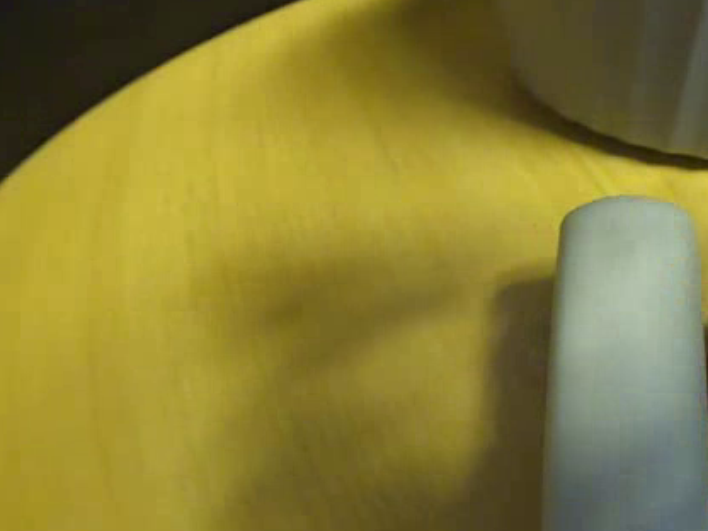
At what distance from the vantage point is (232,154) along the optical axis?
26.9 centimetres

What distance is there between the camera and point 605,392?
0.321 ft

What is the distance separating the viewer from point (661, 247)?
0.113 m

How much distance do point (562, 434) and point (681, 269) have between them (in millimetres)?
53

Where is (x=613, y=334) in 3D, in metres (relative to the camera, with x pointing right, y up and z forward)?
(0.055, -0.016, 0.104)

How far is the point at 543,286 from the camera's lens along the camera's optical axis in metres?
0.167

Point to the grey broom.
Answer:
[625,448]

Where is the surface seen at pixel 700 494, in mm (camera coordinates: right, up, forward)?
(65, -50, 80)

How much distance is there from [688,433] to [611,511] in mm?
25

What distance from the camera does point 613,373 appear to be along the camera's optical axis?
9.9cm

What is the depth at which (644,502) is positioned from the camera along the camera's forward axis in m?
0.081

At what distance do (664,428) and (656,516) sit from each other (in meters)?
0.021

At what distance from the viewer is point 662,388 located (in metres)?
0.093

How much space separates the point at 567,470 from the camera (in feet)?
0.305

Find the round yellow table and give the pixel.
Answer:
[211, 414]
